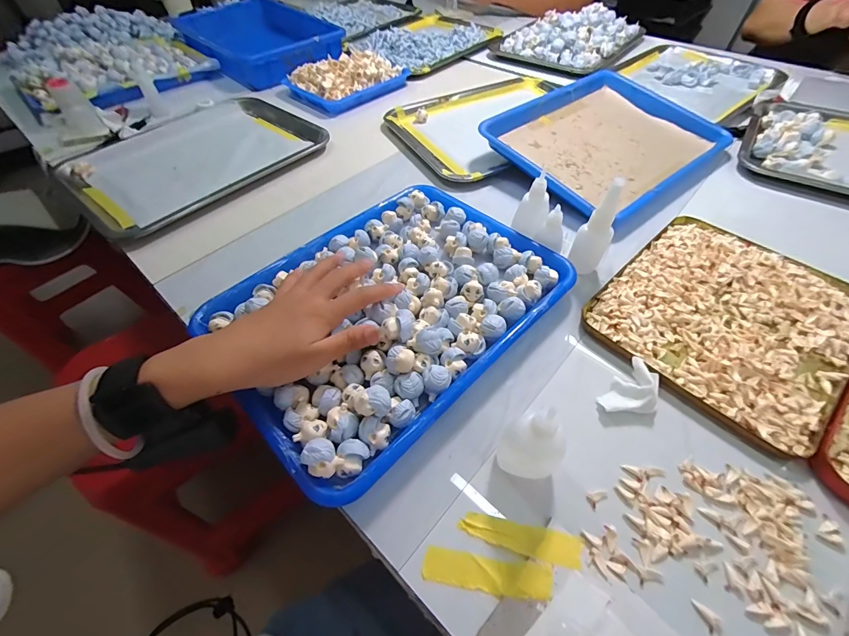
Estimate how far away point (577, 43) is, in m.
0.81
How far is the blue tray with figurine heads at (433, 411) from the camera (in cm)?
36.4
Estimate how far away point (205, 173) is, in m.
0.57
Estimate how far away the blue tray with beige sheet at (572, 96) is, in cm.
54.3
